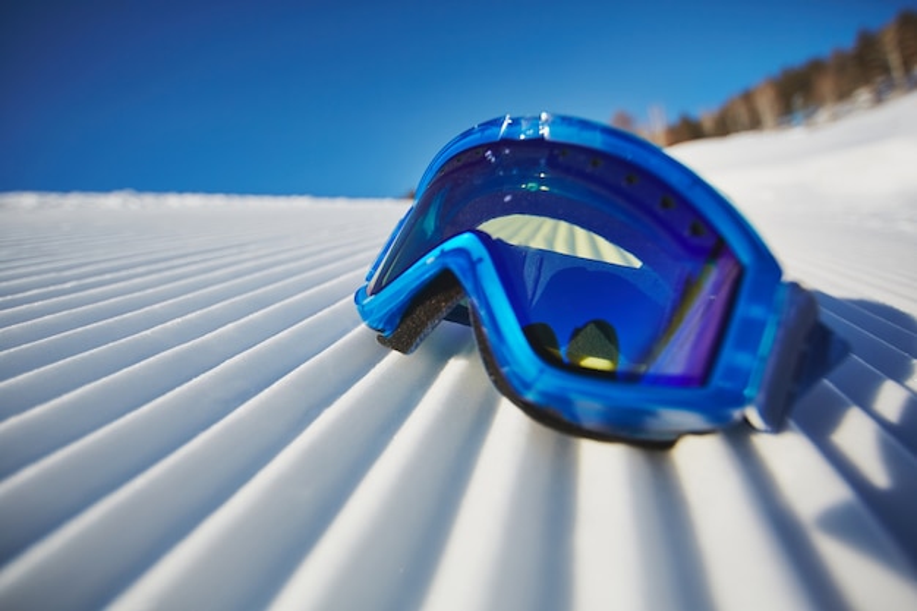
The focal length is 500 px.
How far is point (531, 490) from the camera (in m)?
0.168
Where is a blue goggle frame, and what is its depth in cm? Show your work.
Position in the image: (605, 405)
Endpoints: (385, 246), (825, 369)
Size in the image = √((825 − 385)² + (369 − 246)²) = 457 px
Actual size ≈ 15.8 cm
Distance = focal length × actual size / size in the image = 500 × 15.8 / 457 = 17.3 cm
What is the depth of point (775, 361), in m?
0.162
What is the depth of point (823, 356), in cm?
16.2
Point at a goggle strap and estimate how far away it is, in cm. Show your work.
Position in the image: (796, 359)
Endpoints: (766, 430), (816, 302)
Size in the image = √((816 − 766)² + (430 − 302)²) = 137 px
Actual size ≈ 4.4 cm
Distance = focal length × actual size / size in the image = 500 × 4.4 / 137 = 16.1 cm
